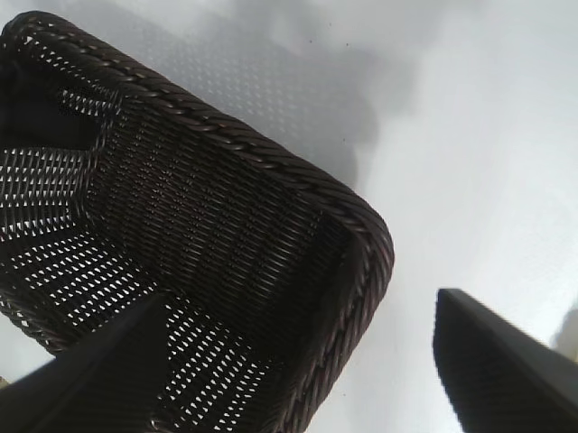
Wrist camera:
- Between the spot at x=549, y=250 and the spot at x=266, y=118, which is at greater depth?
- the spot at x=266, y=118
